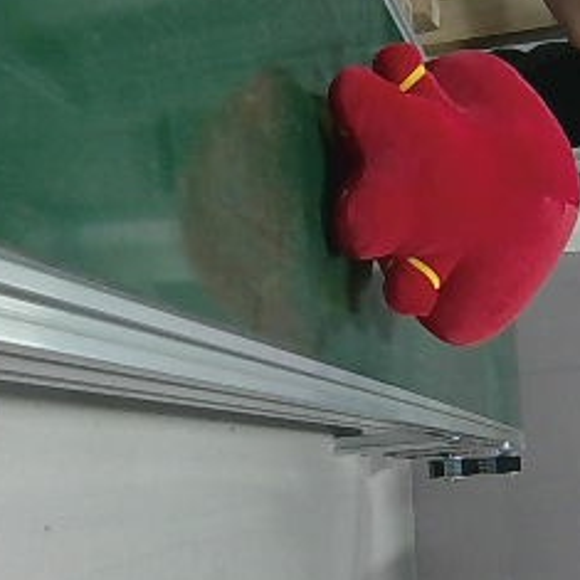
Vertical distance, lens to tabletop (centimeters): 13.0
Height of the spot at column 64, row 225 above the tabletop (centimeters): 0.0
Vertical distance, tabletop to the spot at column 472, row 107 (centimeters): 6.6
